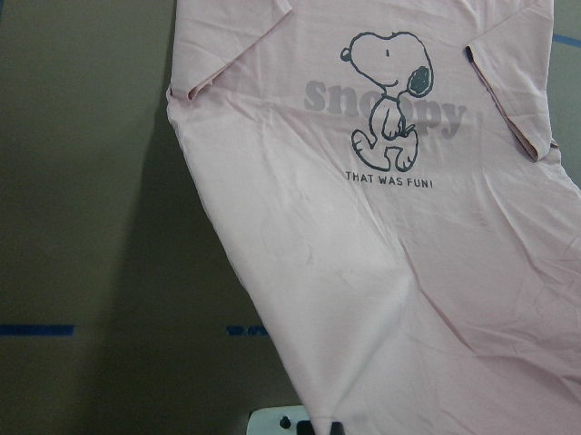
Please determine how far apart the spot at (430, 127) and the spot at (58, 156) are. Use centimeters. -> 40.0cm
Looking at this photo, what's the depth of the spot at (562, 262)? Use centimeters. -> 48.9cm
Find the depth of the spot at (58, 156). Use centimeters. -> 40.4cm
